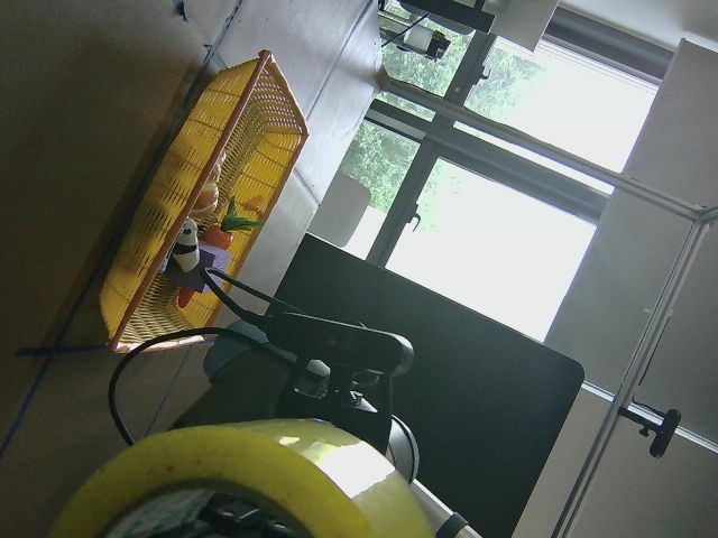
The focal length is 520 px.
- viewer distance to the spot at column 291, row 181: 1129 mm
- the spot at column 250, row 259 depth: 1117 mm
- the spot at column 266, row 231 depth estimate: 1129 mm
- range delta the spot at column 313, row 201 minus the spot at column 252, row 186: 500 mm
